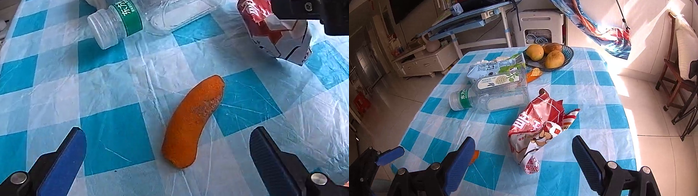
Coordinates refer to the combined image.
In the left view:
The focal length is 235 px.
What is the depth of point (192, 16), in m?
0.27
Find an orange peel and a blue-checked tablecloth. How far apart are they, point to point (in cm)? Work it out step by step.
Orange peel: at (193, 122), depth ≈ 16.5 cm
Blue-checked tablecloth: at (107, 87), depth ≈ 21.6 cm
Difference across the image ≈ 7.8 cm
Depth difference = 21.6 - 16.5 = 5.1 cm
Straight-line distance = √(difference across the image² + depth difference²) = √(7.8² + 5.1²) = 9.3 cm
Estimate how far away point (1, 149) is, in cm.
17.0
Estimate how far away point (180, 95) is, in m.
0.20
